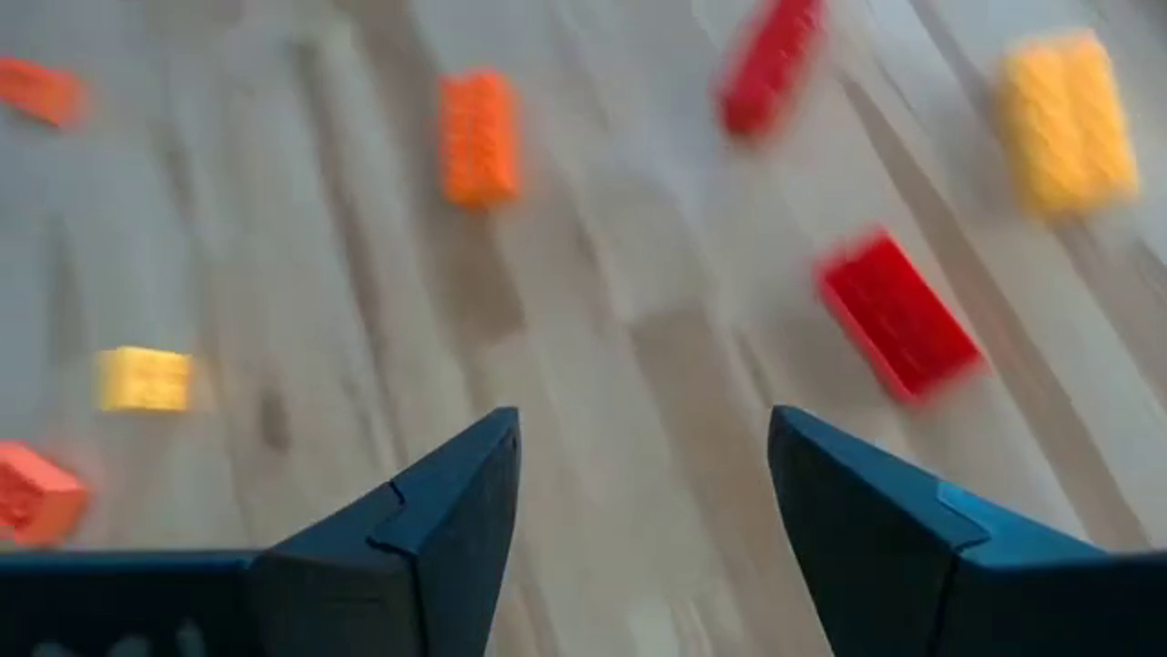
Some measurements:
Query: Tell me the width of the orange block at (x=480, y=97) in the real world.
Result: Best guess: 1.4 inches.
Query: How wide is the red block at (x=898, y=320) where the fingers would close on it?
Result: Best guess: 1.3 inches.
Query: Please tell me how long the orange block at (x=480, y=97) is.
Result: Roughly 2.7 inches.
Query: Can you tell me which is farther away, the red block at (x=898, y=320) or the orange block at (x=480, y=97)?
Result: It's the orange block.
